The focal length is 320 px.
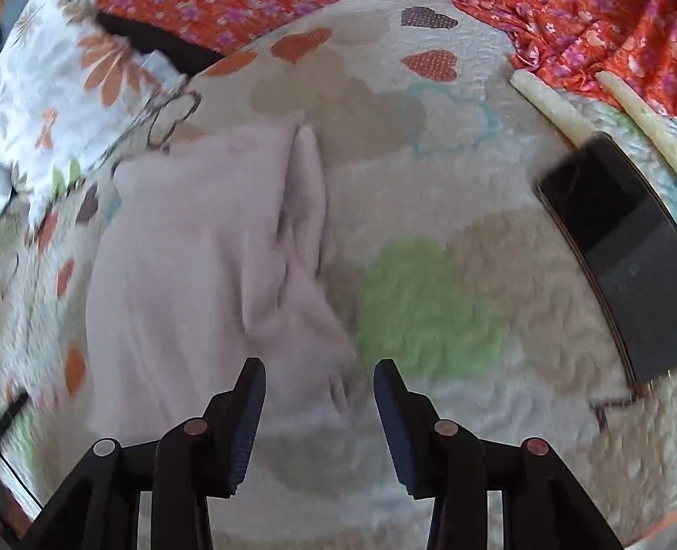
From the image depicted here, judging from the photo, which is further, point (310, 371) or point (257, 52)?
point (257, 52)

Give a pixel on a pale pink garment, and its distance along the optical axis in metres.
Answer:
(200, 258), 0.180 metres

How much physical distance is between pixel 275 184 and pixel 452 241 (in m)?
0.122

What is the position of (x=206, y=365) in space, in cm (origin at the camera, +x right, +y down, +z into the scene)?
(-7.1, 4.9, 15.7)

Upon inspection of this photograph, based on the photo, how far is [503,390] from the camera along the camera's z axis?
14.8 cm

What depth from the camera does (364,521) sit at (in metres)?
0.138

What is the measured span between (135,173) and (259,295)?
0.215 meters

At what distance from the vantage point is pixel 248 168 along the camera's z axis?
214 mm

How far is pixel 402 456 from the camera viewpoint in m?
0.074

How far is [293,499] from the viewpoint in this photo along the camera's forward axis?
0.151m

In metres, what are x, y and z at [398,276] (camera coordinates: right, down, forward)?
(0.037, 0.001, 0.194)

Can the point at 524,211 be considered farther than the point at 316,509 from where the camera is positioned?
Yes

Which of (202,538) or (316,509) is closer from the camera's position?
(202,538)

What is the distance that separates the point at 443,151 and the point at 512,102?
9.5 centimetres

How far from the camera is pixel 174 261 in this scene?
0.610ft

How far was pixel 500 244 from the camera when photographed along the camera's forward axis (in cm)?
18.3

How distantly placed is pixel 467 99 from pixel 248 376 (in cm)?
27.5

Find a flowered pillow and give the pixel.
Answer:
(65, 79)

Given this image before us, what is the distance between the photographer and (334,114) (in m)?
0.266

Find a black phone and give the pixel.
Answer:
(627, 258)
